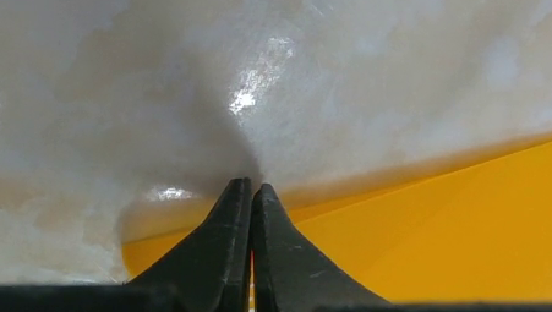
Out of the folder at (529,215) and the spot at pixel (82,242), closest to the camera is the spot at pixel (82,242).
By my estimate, the spot at pixel (77,53) is 12 cm from the camera.
The scene depth at the spot at pixel (252,169) is 15 cm.
The spot at pixel (229,74) has a depth from the camera of 13 cm.
From where the picture was taken, the spot at pixel (535,115) is about 17 cm away.
Comparing how far the spot at pixel (14,152) and the spot at pixel (443,187) are from the camera, the farther is the spot at pixel (443,187).
The segment joining the folder at (529,215) and the spot at pixel (77,53) has a length of 16 cm.
